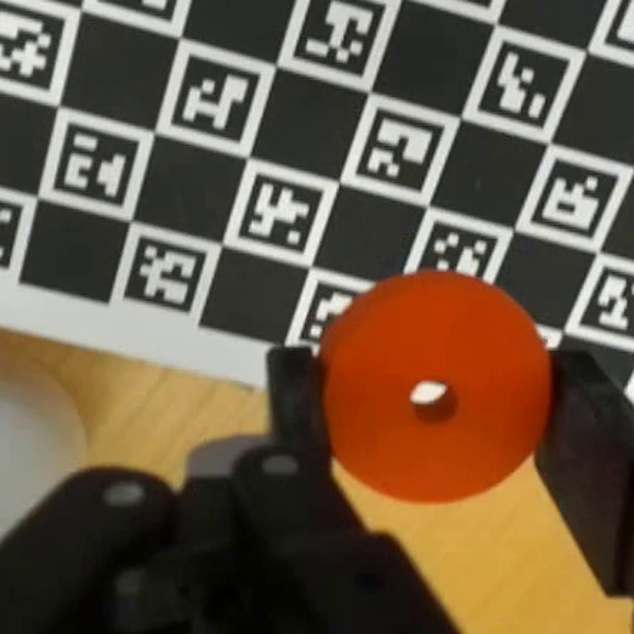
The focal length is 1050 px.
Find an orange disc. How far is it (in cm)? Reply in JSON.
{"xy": [432, 347], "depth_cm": 16.2}
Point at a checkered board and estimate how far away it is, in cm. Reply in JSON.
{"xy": [83, 46], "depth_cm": 20.7}
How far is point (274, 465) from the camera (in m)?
0.12
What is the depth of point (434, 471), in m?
0.17
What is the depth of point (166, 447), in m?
0.27
